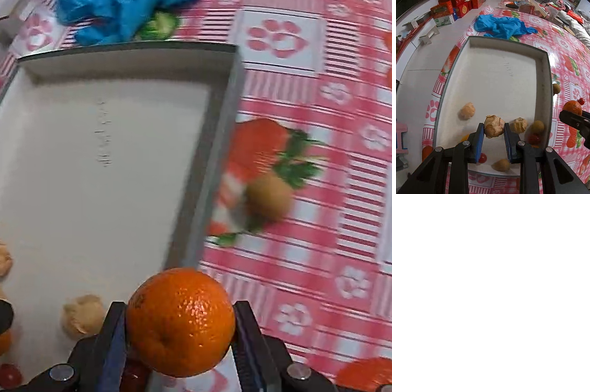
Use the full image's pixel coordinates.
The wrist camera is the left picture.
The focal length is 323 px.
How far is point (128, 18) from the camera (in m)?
0.231
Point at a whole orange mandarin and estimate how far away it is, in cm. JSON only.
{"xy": [181, 328], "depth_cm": 9.8}
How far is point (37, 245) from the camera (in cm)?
23.5
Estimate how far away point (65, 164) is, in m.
0.241
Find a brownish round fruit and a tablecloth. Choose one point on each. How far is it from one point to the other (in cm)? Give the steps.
Brownish round fruit: pixel (270, 197), depth ≈ 17.1 cm
Tablecloth: pixel (369, 292), depth ≈ 16.2 cm
Offset in the image plane ≈ 8.2 cm
Depth offset = 17.1 - 16.2 = 0.9 cm
Straight-line distance = √(offset in the image plane² + depth offset²) = √(8.2² + 0.9²) = 8.2 cm
